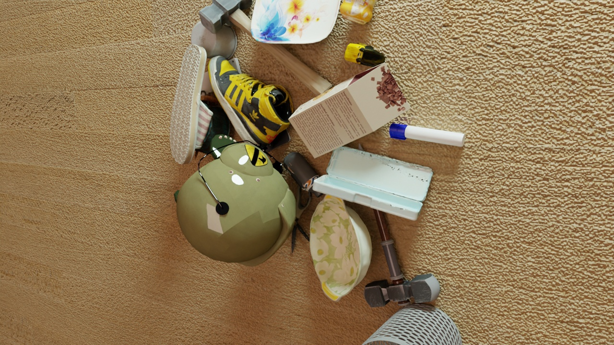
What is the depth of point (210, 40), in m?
0.962
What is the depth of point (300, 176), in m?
0.912
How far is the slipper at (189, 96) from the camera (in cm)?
97.8
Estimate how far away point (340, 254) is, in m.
0.843
